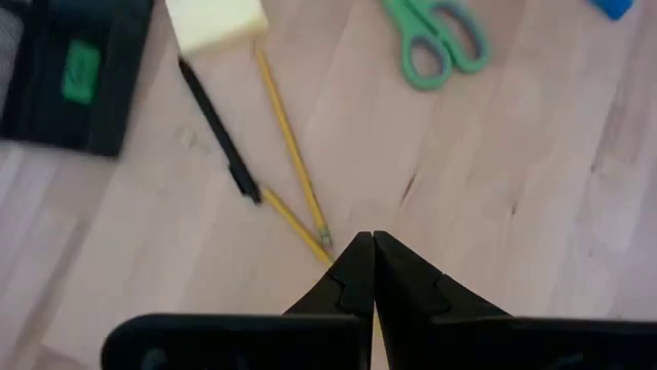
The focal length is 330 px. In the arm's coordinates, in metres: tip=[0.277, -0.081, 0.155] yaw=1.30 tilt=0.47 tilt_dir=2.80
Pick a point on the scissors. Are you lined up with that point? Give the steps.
Scissors: pixel (427, 34)
Spot straight below the gripper: (338, 236)
Gap right in the picture ≈ 0.075 m
Gap up in the picture ≈ 0.167 m
Picture right, in the arm's axes = (cos(yaw), sin(yaw)) = (cos(1.30), sin(1.30)) = (0.267, 0.964)
Picture up, in the arm's axes = (-sin(yaw), cos(yaw)) = (-0.964, 0.267)
Move = gap right · picture right + gap up · picture up = 0.075 · (0.267, 0.964) + 0.167 · (-0.964, 0.267) = (-0.141, 0.117) m
New position = tip + move = (0.277, -0.081) + (-0.141, 0.117) = (0.136, 0.036) m
Distance to move = √((-0.141)² + 0.117²) = 0.183 m
Lined up (within 0.02 m)? 0.183 ≥ 0.02, so no
